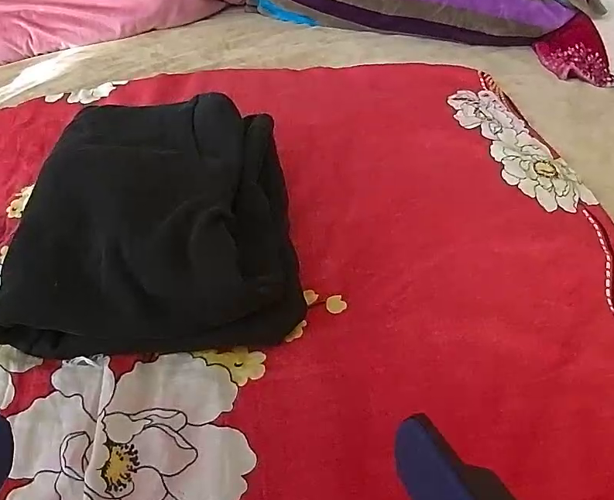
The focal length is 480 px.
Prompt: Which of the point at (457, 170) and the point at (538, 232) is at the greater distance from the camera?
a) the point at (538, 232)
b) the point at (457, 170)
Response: b) the point at (457, 170)

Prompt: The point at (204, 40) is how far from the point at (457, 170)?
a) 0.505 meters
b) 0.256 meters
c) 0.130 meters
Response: a) 0.505 meters

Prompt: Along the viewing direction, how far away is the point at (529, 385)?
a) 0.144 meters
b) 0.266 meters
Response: b) 0.266 meters

